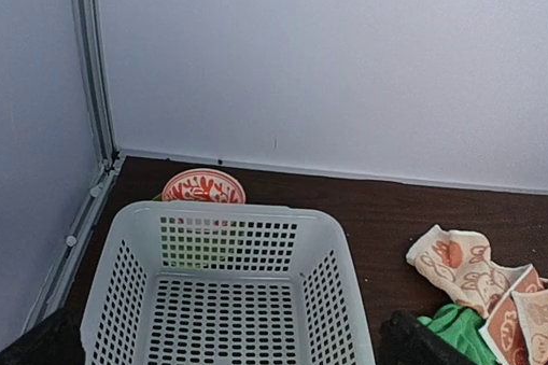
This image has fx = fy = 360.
Pretend the robot grabs the grey perforated plastic basket located at (216, 298) and brings it to the green towel located at (457, 324). Does the gripper carry it left or right in the frame? Answer: right
If the camera-carrying gripper advances 30 centimeters, do the fingertips stop short of the point even with the green towel located at (457, 324)? Answer: no
